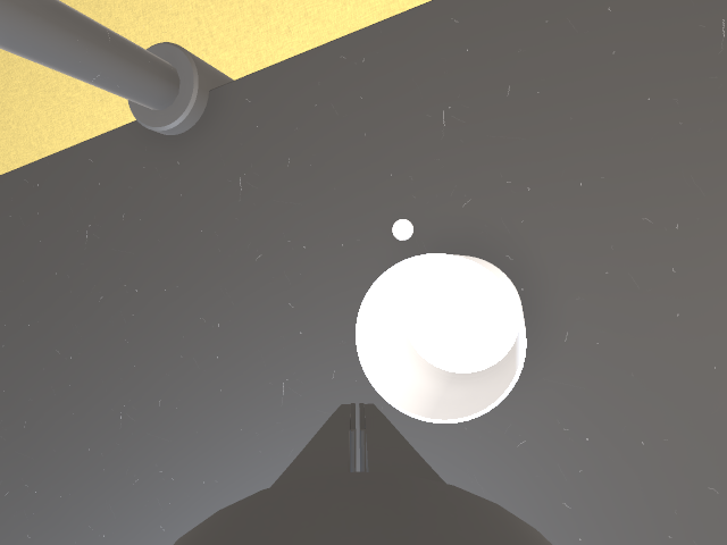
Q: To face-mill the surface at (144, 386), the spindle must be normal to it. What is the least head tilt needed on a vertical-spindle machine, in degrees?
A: 0 deg
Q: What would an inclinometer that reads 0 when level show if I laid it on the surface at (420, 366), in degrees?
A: 90 deg
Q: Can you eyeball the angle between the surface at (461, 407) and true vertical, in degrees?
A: 0 deg
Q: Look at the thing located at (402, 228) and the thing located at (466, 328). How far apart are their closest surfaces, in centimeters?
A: 3 centimetres
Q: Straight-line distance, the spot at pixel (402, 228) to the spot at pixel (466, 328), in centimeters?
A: 10 centimetres
